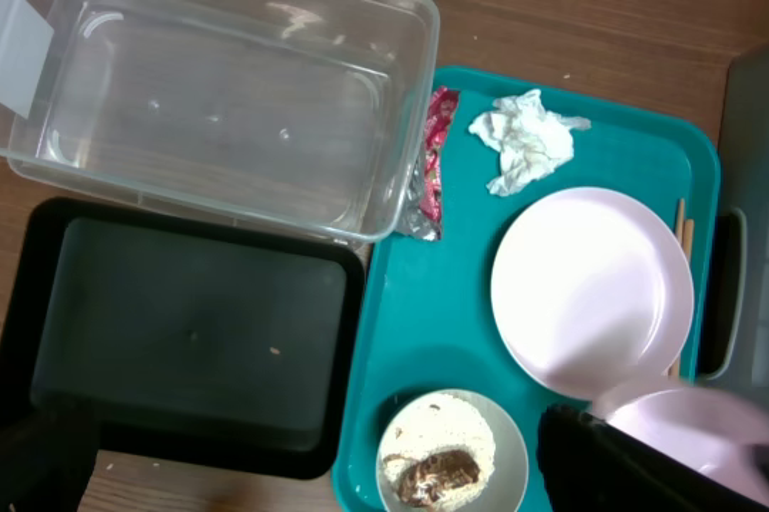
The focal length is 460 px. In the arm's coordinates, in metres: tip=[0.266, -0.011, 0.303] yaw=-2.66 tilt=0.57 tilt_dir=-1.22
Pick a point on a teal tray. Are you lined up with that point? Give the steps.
Teal tray: pixel (430, 347)
Where the gripper would land: (288, 333)
Gap right in the image ≈ 0.125 m
Gap up in the image ≈ -0.013 m
Image right, in the arm's axes = (cos(yaw), sin(yaw)) = (cos(-2.66), sin(-2.66)) = (-0.886, -0.463)
Image up, in the arm's axes = (-sin(yaw), cos(yaw)) = (0.463, -0.886)
Move = gap right × image right + gap up × image up = 0.125 × (-0.886, -0.463) + (-0.013) × (0.463, -0.886) = (-0.117, -0.046) m
Target = tip + move = (0.266, -0.011) + (-0.117, -0.046) = (0.149, -0.057) m
Distance to move = √((-0.117)² + (-0.046)²) = 0.126 m
Lined up (within 0.02 m)? 0.126 ≥ 0.02, so no
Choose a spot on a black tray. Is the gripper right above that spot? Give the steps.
Black tray: pixel (181, 319)
Where the gripper would land: (288, 333)
Gap right in the image ≈ -0.092 m
Gap up in the image ≈ 0.011 m
Image right, in the arm's axes = (cos(yaw), sin(yaw)) = (cos(-2.66), sin(-2.66)) = (-0.886, -0.463)
Image up, in the arm's axes = (-sin(yaw), cos(yaw)) = (0.463, -0.886)
Move = gap right × image right + gap up × image up = -0.092 × (-0.886, -0.463) + 0.011 × (0.463, -0.886) = (0.087, 0.033) m
Target = tip + move = (0.266, -0.011) + (0.087, 0.033) = (0.353, 0.022) m
Distance to move = √(0.087² + 0.033²) = 0.093 m
Lined up (within 0.02 m)? 0.093 ≥ 0.02, so no
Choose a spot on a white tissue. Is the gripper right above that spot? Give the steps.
White tissue: pixel (523, 130)
Where the gripper would land: (288, 333)
Gap right in the image ≈ 0.200 m
Gap up in the image ≈ 0.178 m
Image right, in the arm's axes = (cos(yaw), sin(yaw)) = (cos(-2.66), sin(-2.66)) = (-0.886, -0.463)
Image up, in the arm's axes = (-sin(yaw), cos(yaw)) = (0.463, -0.886)
Move = gap right × image right + gap up × image up = 0.200 × (-0.886, -0.463) + 0.178 × (0.463, -0.886) = (-0.095, -0.250) m
Target = tip + move = (0.266, -0.011) + (-0.095, -0.250) = (0.171, -0.261) m
Distance to move = √((-0.095)² + (-0.250)²) = 0.267 m
Lined up (within 0.02 m)? 0.267 ≥ 0.02, so no
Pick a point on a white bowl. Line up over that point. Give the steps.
White bowl: pixel (507, 457)
Where the gripper would land: (288, 333)
Gap right in the image ≈ 0.181 m
Gap up in the image ≈ -0.099 m
Image right, in the arm's axes = (cos(yaw), sin(yaw)) = (cos(-2.66), sin(-2.66)) = (-0.886, -0.463)
Image up, in the arm's axes = (-sin(yaw), cos(yaw)) = (0.463, -0.886)
Move = gap right × image right + gap up × image up = 0.181 × (-0.886, -0.463) + (-0.099) × (0.463, -0.886) = (-0.206, 0.004) m
Target = tip + move = (0.266, -0.011) + (-0.206, 0.004) = (0.060, -0.007) m
Distance to move = √((-0.206)² + 0.004²) = 0.206 m
Lined up before the move (within 0.02 m)? 0.206 ≥ 0.02, so no
